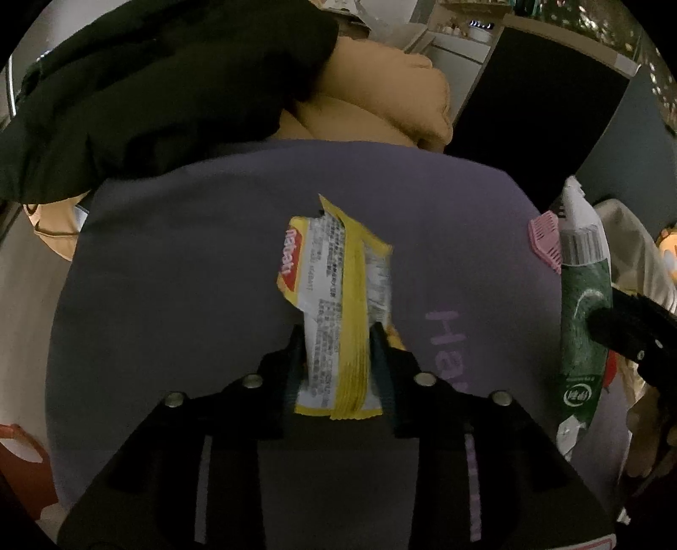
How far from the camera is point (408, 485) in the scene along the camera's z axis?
94 mm

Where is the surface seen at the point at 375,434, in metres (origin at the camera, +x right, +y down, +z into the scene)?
(0.020, 0.081, 0.110)

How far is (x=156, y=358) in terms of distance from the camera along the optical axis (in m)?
0.109

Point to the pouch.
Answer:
[586,297]

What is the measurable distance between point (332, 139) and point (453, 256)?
0.247 metres

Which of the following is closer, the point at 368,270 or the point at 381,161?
the point at 368,270

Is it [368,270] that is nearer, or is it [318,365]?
[318,365]

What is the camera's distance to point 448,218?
21.6 centimetres

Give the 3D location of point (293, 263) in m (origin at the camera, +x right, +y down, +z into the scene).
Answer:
(-0.019, -0.003, 0.120)

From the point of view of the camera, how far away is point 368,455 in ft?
0.337

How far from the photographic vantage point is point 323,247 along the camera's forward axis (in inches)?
4.99

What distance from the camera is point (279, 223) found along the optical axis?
17.6 centimetres

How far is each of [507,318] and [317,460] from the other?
164mm

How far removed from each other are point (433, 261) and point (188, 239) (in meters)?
0.173

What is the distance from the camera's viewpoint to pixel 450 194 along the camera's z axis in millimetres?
242

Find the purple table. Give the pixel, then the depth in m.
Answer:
(169, 274), 0.137 m

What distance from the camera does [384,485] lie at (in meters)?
0.093

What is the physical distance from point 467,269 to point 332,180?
0.435 ft

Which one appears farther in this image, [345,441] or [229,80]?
[229,80]
